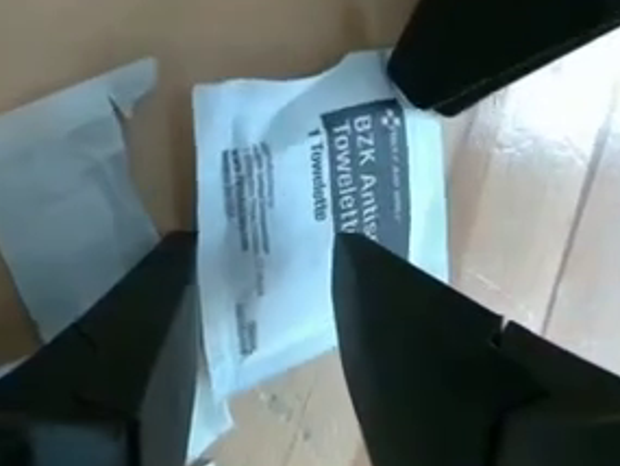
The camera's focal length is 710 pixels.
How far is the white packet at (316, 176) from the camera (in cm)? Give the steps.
Actual span ≈ 4.5 cm
Edges: (306, 79), (334, 345)
Span in pixels = √((334 - 306)² + (345 - 79)²) = 267 px
Depth = focal length · actual span / span in pixels = 710 · 4.5 / 267 = 12.0 cm
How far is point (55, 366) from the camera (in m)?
0.07
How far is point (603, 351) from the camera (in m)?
0.17
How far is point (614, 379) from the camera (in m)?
0.06
